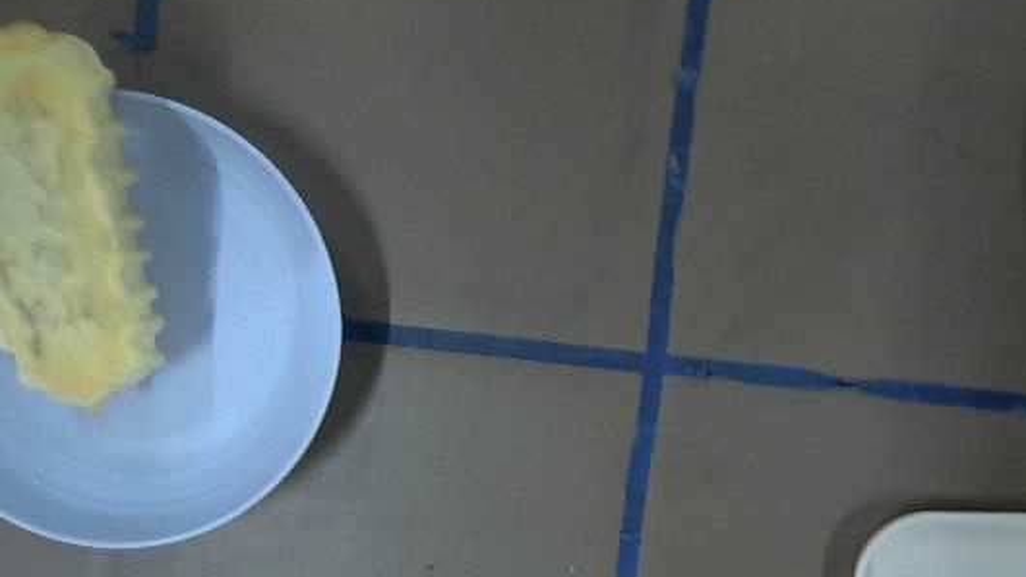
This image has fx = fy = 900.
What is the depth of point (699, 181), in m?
0.409
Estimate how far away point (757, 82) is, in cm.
40.5
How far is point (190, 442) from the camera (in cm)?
41.6
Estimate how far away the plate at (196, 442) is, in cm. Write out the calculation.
Real size ≈ 18.9 cm
Edges: (91, 544), (263, 154)
Apparent size = √((263 - 91)² + (544 - 154)²) = 426 px
Depth = focal length × real size / apparent size = 900 × 18.9 / 426 = 39.9 cm
